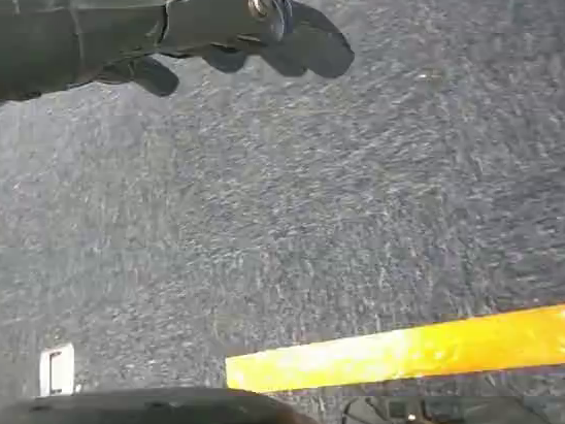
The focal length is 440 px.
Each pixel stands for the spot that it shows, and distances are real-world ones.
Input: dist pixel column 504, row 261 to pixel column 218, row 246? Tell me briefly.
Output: Straight line: 39.7 centimeters.
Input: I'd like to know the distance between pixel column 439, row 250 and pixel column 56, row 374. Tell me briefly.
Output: Just about 72.3 centimeters.
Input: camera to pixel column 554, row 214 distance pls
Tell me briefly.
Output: Roughly 50.8 centimeters.
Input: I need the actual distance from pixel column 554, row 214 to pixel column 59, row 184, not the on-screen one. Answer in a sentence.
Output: It comes to 89.2 centimeters.
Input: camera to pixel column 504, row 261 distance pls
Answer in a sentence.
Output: I'd say 51.8 centimeters.
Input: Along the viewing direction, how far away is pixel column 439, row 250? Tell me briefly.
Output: Close to 55.3 centimeters.
